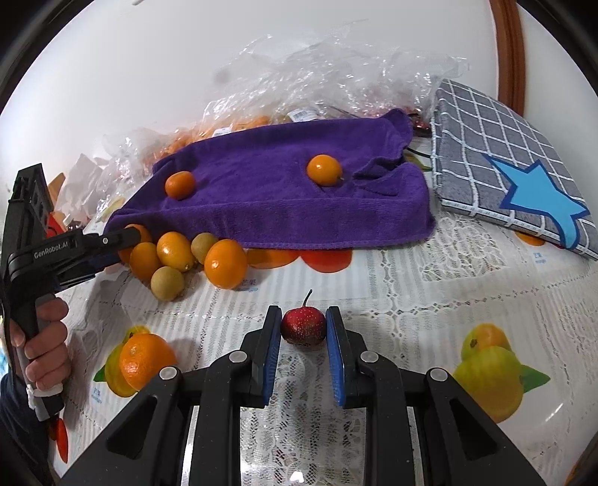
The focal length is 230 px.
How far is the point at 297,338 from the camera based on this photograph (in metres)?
0.107

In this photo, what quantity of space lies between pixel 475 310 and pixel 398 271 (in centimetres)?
6.2

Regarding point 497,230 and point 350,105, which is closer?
point 497,230

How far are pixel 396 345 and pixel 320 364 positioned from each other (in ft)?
0.144

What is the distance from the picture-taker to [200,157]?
0.340 metres

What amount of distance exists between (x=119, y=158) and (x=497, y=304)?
0.614m

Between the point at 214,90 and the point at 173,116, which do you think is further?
the point at 173,116

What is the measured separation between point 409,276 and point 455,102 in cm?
30.6

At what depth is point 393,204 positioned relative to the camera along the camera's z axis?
13.8cm

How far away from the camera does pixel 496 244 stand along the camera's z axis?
14.1 cm

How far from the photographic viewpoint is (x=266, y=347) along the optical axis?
82 mm

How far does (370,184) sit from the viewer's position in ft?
0.644

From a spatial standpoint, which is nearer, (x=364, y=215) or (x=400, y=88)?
(x=364, y=215)

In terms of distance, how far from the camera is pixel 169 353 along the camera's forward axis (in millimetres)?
116

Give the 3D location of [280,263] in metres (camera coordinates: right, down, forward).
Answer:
(-0.017, 0.006, 0.172)

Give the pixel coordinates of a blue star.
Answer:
(505, 168)

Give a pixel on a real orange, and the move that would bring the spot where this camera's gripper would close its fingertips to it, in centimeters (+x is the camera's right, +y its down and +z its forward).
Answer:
(144, 361), offset (-9.3, 2.5, -3.0)

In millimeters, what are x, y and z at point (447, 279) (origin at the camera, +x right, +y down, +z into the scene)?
(98, 17, 134)

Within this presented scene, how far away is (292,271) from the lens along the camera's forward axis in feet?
0.539

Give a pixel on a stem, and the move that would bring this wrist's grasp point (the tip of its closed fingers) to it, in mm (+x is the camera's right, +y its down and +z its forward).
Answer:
(307,298), offset (1, -8, 18)

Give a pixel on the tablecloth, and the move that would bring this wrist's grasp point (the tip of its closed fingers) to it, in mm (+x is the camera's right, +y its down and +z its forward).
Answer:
[430, 280], offset (84, -19, 8)

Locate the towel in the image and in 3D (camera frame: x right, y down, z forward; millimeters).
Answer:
(262, 187), at (-45, -73, 241)
